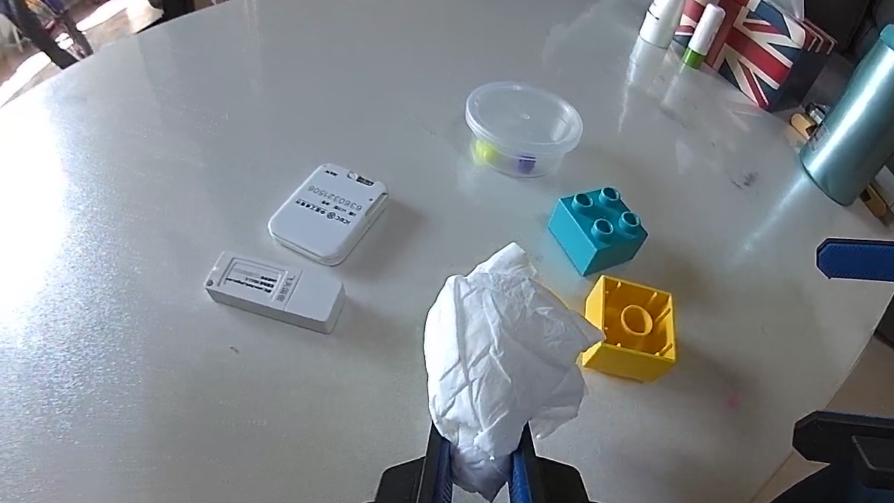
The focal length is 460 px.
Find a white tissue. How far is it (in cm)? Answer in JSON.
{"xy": [504, 342], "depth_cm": 10.8}
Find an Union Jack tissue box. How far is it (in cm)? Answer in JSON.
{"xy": [771, 55], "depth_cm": 29.8}
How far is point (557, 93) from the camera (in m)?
0.274
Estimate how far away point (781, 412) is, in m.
0.180
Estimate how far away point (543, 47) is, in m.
0.308
